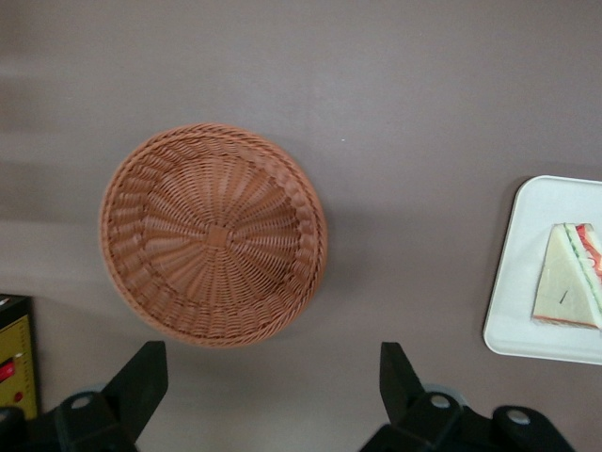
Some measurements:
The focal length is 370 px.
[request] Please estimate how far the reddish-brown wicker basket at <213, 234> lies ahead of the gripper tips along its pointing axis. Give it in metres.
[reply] about 0.35 metres
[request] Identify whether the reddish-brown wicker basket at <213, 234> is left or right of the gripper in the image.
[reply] left
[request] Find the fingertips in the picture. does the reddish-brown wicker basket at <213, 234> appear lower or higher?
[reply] higher
